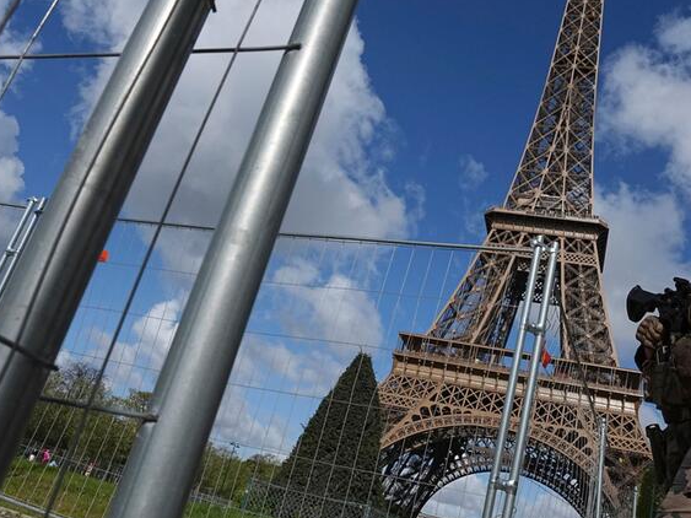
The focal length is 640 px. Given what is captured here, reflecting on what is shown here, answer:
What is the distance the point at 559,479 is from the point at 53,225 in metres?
15.7

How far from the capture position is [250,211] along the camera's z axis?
1.30 meters

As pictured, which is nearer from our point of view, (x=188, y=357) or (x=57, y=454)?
(x=188, y=357)

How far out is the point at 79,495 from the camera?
5.59 metres

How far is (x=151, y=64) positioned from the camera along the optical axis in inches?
44.6

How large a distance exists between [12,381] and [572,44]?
131 ft

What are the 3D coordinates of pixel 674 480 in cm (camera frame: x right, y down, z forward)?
(125, 84, 229)

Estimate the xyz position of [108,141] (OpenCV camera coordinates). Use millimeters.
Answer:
(-381, -193, 1097)

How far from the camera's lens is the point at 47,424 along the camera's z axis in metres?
4.97

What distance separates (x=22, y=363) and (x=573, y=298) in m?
27.8

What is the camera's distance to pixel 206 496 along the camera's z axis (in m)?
4.95

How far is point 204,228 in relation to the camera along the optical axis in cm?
503

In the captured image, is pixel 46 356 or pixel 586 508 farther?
pixel 586 508

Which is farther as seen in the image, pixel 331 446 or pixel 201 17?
pixel 331 446

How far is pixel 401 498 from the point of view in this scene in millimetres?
6020

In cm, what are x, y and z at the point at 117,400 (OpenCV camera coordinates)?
(-182, 114, 548)

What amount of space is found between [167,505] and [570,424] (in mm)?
20343

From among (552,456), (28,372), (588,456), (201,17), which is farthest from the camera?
(552,456)

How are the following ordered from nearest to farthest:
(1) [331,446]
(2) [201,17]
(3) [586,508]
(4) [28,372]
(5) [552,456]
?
(4) [28,372]
(2) [201,17]
(1) [331,446]
(3) [586,508]
(5) [552,456]

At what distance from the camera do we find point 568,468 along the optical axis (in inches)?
728

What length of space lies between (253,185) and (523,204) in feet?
98.7

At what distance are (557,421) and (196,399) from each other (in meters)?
20.7

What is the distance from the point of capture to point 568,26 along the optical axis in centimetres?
3689
